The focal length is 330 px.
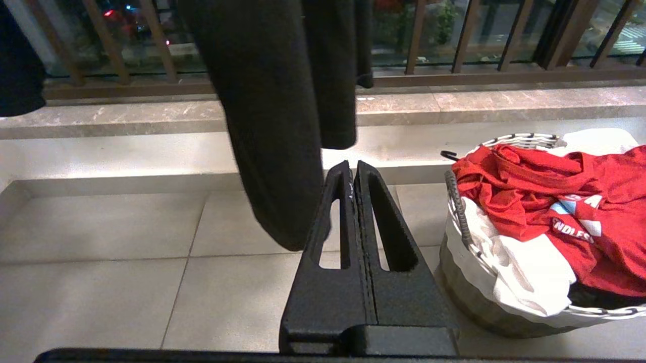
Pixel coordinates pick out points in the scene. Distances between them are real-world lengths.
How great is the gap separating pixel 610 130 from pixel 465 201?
0.359 metres

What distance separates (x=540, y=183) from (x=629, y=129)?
71.3 centimetres

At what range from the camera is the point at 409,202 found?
1.011m

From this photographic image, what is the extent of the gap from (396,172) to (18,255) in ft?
3.458

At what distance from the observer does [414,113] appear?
2.846ft

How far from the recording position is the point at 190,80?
90.4 centimetres

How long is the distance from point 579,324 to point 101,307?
938 mm

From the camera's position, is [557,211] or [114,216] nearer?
[557,211]

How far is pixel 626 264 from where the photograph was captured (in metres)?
0.454

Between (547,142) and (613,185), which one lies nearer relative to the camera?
(613,185)

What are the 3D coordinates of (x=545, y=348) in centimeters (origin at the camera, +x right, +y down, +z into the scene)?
(45.8, 34.8, 67.9)

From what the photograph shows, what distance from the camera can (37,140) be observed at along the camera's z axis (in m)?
0.904

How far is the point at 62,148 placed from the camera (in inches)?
36.34

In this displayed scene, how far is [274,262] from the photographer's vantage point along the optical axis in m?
0.845

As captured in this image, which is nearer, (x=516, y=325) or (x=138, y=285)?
(x=516, y=325)

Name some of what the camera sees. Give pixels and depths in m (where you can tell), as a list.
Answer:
- laundry basket (479,284): 0.540 m
- black T-shirt (283,126)
- red garment (595,201): 0.466 m

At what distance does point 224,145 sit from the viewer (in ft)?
3.034

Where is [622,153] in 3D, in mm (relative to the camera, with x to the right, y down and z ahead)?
(533, -47, 591)
